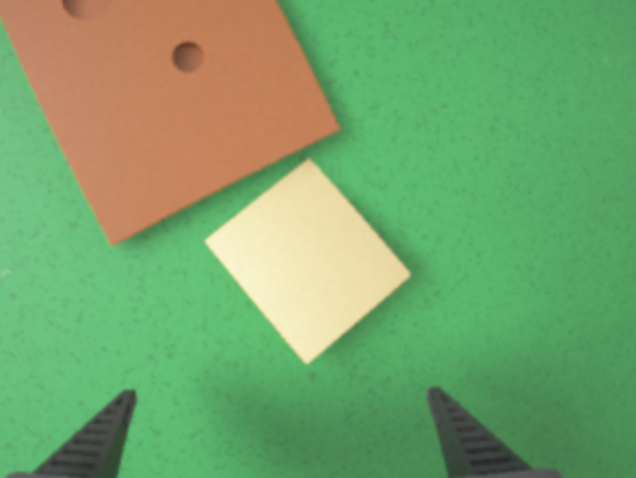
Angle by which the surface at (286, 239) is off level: 22 deg
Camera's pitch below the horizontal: 72 deg
